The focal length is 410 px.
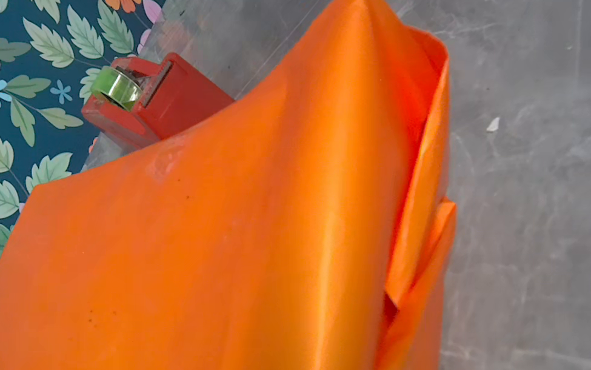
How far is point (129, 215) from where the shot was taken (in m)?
0.146

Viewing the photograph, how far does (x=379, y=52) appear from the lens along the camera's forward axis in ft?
0.339

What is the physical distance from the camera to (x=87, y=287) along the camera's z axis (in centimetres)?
13.8

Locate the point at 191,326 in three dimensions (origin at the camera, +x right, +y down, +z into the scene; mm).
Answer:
(-26, 32, 93)

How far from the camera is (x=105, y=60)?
60.2 centimetres

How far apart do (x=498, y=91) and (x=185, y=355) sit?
160 millimetres

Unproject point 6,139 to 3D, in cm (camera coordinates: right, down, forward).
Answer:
(-36.5, -5.4, 47.6)

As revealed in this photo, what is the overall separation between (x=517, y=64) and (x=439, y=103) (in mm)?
90

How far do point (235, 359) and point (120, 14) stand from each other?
2.236 ft

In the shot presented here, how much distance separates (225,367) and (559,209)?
0.391 feet

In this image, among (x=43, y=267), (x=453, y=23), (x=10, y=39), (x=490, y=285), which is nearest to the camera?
(x=490, y=285)

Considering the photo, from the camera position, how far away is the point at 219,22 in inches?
18.14

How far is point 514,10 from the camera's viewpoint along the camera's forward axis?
0.204 metres

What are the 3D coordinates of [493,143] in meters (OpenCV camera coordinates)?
(0.074, -0.013, 0.171)

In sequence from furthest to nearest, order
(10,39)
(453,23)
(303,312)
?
(10,39) → (453,23) → (303,312)

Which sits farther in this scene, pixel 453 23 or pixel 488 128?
pixel 453 23

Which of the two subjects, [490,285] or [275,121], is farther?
[490,285]

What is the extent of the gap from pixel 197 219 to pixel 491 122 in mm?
125

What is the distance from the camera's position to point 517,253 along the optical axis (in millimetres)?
142

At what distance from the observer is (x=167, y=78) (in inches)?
10.05

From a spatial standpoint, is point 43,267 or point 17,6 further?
point 17,6

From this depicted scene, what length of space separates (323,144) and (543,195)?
0.096 m

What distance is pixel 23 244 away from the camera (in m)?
0.206
